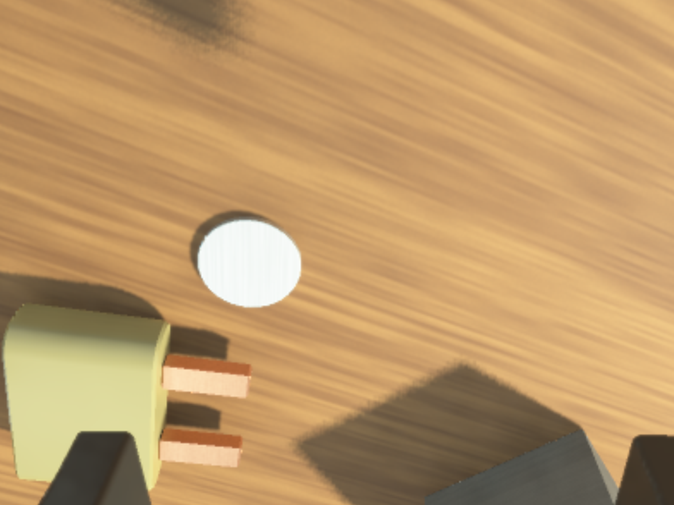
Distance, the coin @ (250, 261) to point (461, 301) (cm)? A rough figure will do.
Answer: 5
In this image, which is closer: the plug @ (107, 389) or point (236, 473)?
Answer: plug @ (107, 389)
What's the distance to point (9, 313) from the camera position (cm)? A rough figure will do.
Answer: 15
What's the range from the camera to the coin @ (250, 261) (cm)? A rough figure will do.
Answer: 14
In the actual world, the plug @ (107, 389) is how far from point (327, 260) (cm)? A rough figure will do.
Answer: 5
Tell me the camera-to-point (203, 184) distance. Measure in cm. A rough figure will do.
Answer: 14
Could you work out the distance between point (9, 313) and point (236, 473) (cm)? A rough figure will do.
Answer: 7
